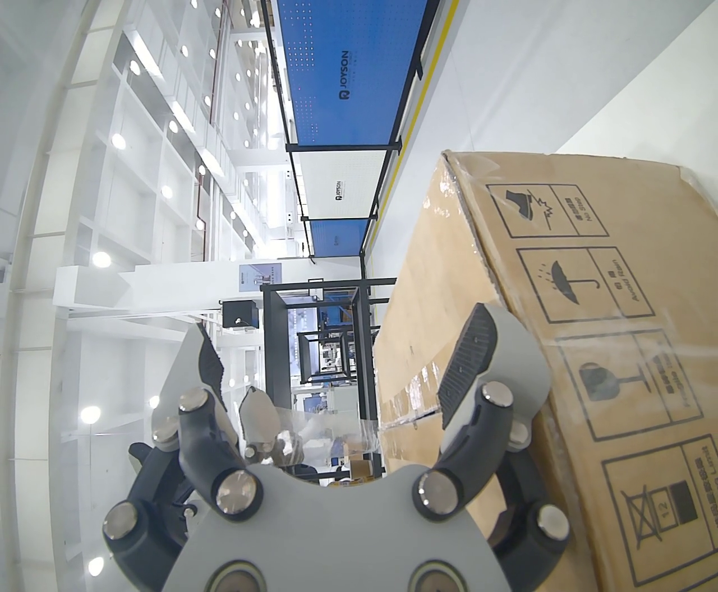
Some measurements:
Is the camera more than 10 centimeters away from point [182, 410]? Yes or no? No
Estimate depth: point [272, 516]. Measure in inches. About 2.1 inches
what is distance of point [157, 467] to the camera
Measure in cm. About 7.1 centimeters
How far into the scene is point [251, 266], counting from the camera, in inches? About 149.6 inches
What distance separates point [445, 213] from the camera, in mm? About 138 millimeters
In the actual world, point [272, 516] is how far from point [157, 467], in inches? About 1.6 inches
